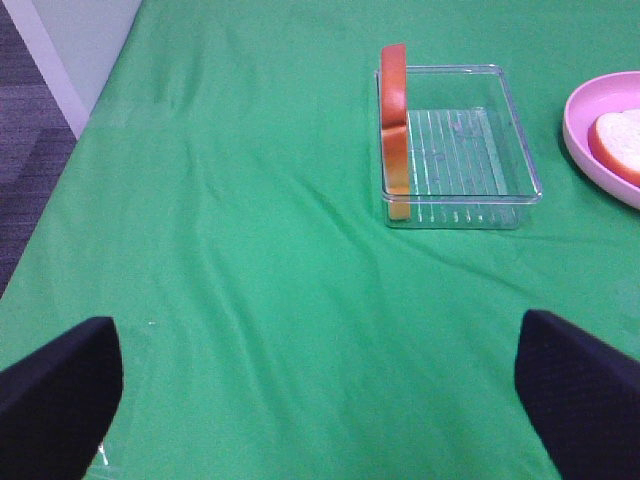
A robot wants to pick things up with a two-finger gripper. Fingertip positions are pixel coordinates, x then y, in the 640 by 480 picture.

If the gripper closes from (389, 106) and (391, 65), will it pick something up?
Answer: No

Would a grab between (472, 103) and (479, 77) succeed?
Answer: Yes

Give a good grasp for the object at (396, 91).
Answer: [[356, 96], [426, 104]]

